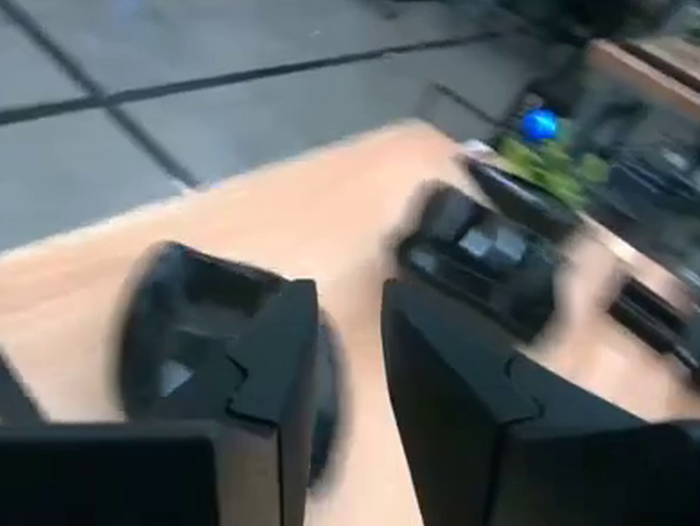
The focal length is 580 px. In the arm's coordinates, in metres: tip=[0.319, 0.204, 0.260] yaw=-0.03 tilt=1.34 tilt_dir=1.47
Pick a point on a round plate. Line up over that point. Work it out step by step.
Round plate: at (178, 311)
Going straight down, the gripper lands: below the image
Gap right in the image ≈ -0.033 m
Gap up in the image ≈ 0.086 m
Image right, in the arm's axes = (cos(yaw), sin(yaw)) = (cos(-0.03), sin(-0.03)) = (1.000, -0.030)
Image up, in the arm's axes = (-sin(yaw), cos(yaw)) = (0.030, 1.000)
Move = gap right · image right + gap up · image up = -0.033 · (1.000, -0.030) + 0.086 · (0.030, 1.000) = (-0.030, 0.087) m
Target = tip + move = (0.319, 0.204) + (-0.030, 0.087) = (0.289, 0.291) m
Distance to move = √((-0.030)² + 0.087²) = 0.092 m
Already lined up (within 0.02 m)? 0.092 ≥ 0.02, so no
